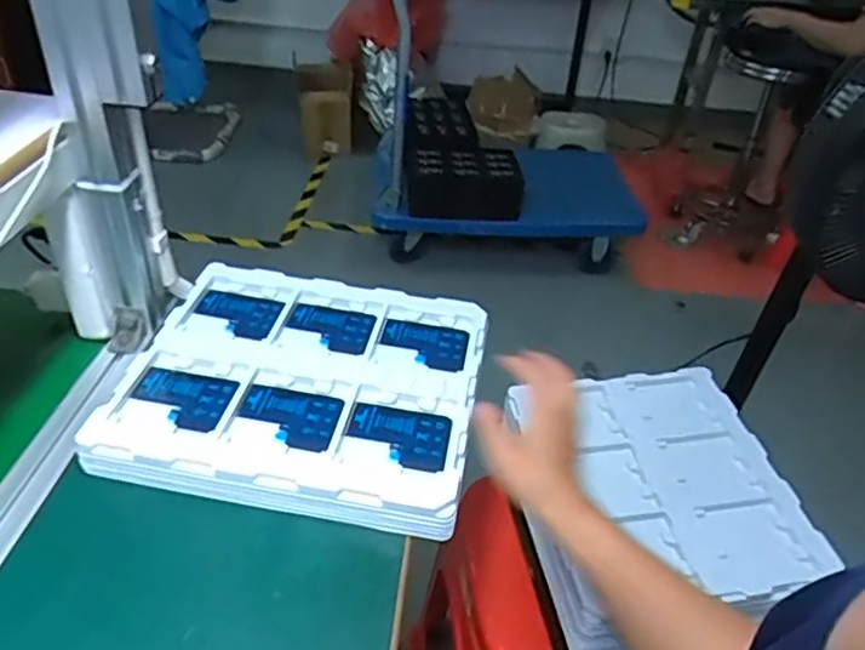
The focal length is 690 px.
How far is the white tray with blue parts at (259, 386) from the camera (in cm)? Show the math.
Edges: (78, 430), (460, 499)
Actual span: about 37.5 cm
Span in pixels = sqrt((460 - 78)^2 + (499 - 430)^2) = 388 px
Distance = focal length * actual span / span in pixels = 690 * 37.5 / 388 = 66.7 cm
